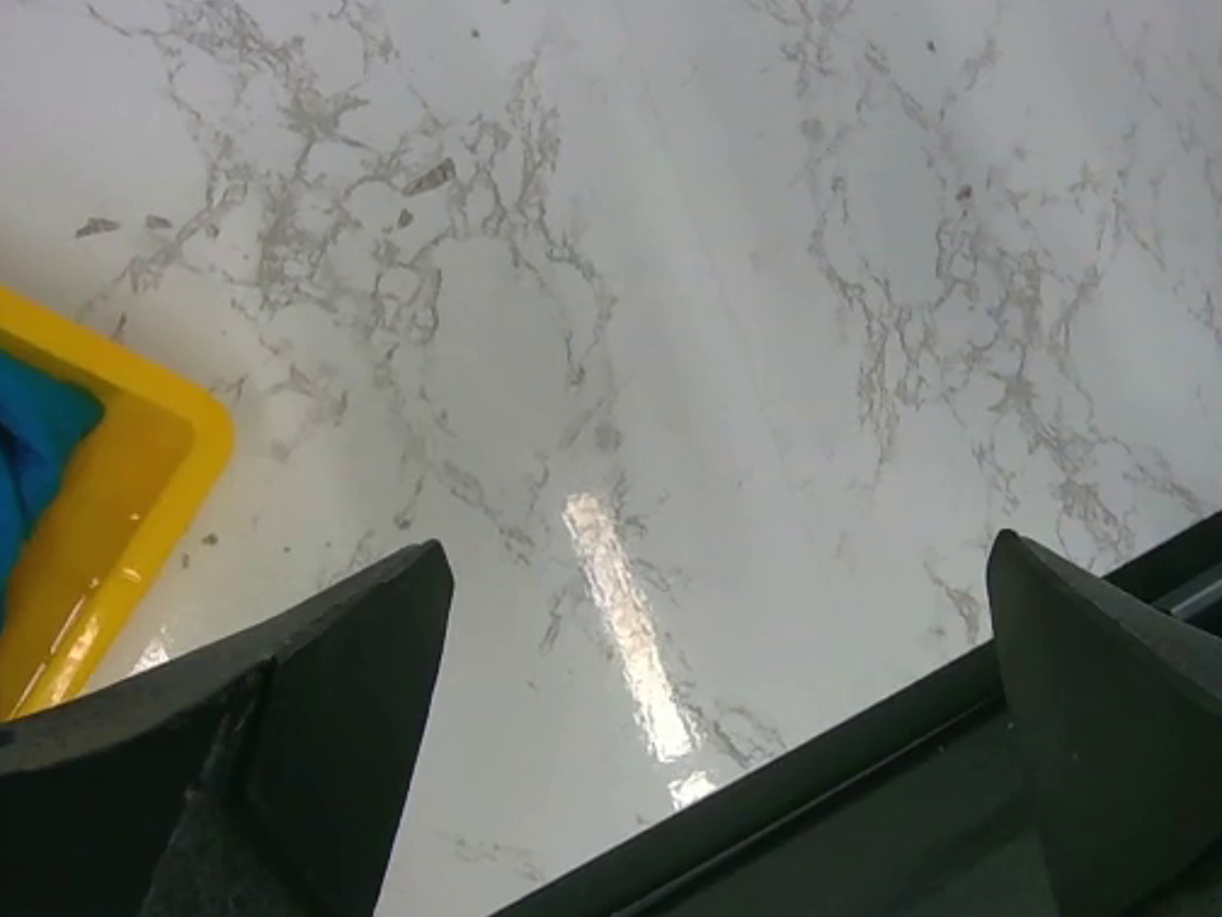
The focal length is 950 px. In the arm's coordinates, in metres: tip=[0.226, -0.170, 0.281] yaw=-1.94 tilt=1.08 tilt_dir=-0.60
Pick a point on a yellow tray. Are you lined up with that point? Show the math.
Yellow tray: at (141, 466)
Where the gripper would land if lowered vertically: (468, 583)
Gap right in the picture ≈ -0.121 m
Gap up in the picture ≈ 0.042 m
Picture right, in the arm's axes = (cos(yaw), sin(yaw)) = (cos(-1.94), sin(-1.94)) = (-0.361, -0.933)
Picture up, in the arm's axes = (-sin(yaw), cos(yaw)) = (0.933, -0.361)
Move = gap right * picture right + gap up * picture up = -0.121 * (-0.361, -0.933) + 0.042 * (0.933, -0.361) = (0.083, 0.098) m
New position = tip + move = (0.226, -0.170) + (0.083, 0.098) = (0.309, -0.072) m
Length of the move = sqrt(0.083^2 + 0.098^2) = 0.128 m
Lined up (within 0.02 m)? 0.128 >= 0.02, so no
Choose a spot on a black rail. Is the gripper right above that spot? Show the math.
Black rail: at (905, 828)
Where the gripper would land if lowered vertically: (468, 583)
Gap right in the picture ≈ 0.214 m
Gap up in the picture ≈ -0.121 m
Picture right, in the arm's axes = (cos(yaw), sin(yaw)) = (cos(-1.94), sin(-1.94)) = (-0.361, -0.933)
Picture up, in the arm's axes = (-sin(yaw), cos(yaw)) = (0.933, -0.361)
Move = gap right * picture right + gap up * picture up = 0.214 * (-0.361, -0.933) + (-0.121) * (0.933, -0.361) = (-0.190, -0.156) m
New position = tip + move = (0.226, -0.170) + (-0.190, -0.156) = (0.036, -0.326) m
Length of the move = sqrt((-0.190)^2 + (-0.156)^2) = 0.246 m
Lined up (within 0.02 m)? 0.246 >= 0.02, so no
